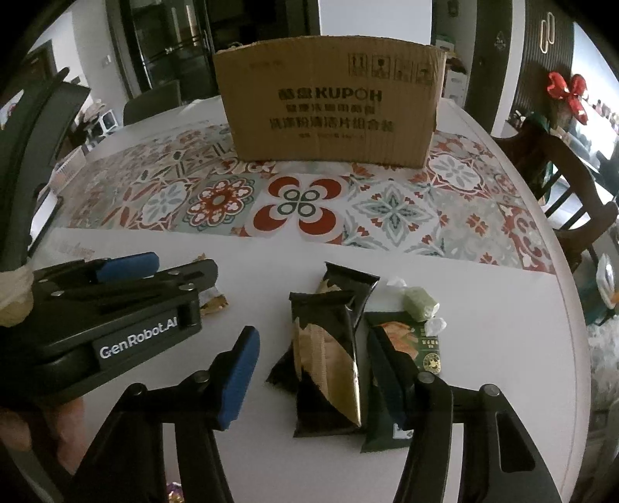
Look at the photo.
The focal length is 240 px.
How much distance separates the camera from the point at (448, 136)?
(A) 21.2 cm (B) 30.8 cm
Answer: B
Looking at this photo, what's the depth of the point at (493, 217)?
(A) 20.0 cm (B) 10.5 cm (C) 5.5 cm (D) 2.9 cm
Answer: A
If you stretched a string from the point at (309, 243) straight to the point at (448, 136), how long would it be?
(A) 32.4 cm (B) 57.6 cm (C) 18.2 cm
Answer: A
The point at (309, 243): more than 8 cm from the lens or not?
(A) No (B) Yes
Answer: B
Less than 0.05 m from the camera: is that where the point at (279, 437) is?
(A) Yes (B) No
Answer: B
